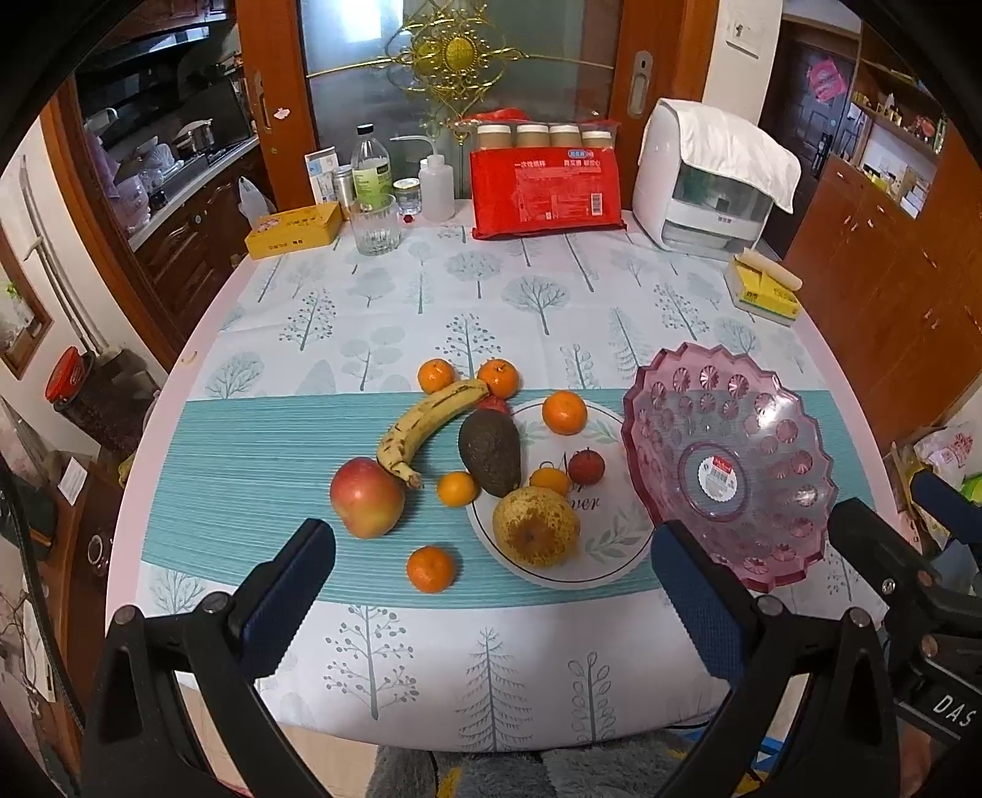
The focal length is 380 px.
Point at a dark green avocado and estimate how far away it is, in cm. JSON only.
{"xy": [489, 441], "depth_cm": 32.4}
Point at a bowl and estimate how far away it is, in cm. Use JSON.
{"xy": [728, 455], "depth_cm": 37.3}
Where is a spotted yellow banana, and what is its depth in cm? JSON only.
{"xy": [404, 439], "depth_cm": 33.9}
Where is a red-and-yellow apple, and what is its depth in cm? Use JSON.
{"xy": [366, 494], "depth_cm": 28.7}
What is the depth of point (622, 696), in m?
0.24
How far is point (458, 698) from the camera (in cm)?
24.8
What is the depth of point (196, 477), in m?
0.34
